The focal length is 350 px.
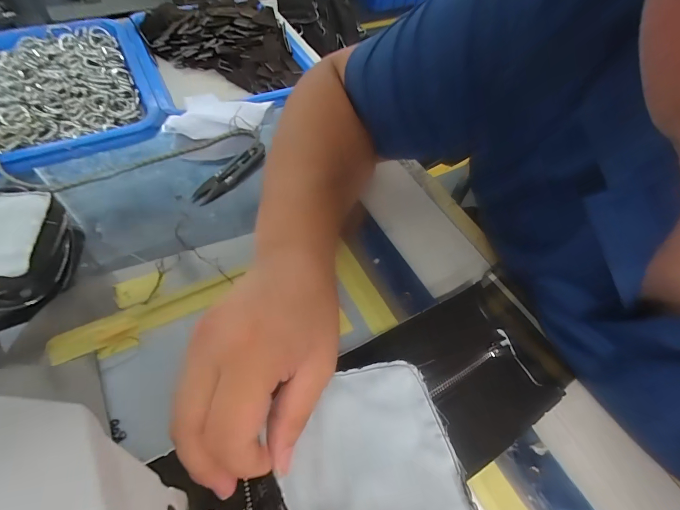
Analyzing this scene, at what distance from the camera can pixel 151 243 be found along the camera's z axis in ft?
1.095

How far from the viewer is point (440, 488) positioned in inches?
9.11

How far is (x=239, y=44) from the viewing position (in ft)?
1.738

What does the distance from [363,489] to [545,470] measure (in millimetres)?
144

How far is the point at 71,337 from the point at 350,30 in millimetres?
880

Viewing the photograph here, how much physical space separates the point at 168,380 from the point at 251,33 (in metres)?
0.509

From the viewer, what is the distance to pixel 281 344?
0.182 meters

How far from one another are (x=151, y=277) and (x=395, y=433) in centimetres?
24.2

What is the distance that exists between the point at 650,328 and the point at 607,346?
0.203ft

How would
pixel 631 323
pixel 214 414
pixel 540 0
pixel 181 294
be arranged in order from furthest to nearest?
pixel 181 294
pixel 631 323
pixel 540 0
pixel 214 414

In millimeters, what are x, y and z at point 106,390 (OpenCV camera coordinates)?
(-174, 101, 262)

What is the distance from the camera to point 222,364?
172mm

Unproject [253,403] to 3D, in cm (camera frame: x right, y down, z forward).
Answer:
(-4.2, 7.3, 17.1)

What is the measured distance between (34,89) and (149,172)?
0.684 ft

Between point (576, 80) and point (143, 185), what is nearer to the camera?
point (576, 80)

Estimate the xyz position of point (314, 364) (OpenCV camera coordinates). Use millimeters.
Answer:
(-15, 64, 203)

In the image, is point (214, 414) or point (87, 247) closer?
point (214, 414)

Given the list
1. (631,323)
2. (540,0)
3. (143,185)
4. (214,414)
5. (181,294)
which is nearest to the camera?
(214,414)

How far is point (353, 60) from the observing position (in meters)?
0.333

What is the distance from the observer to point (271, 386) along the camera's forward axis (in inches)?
6.96

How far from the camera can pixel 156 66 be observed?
1.676 ft

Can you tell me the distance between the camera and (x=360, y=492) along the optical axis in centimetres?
21.6

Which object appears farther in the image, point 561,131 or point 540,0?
point 561,131
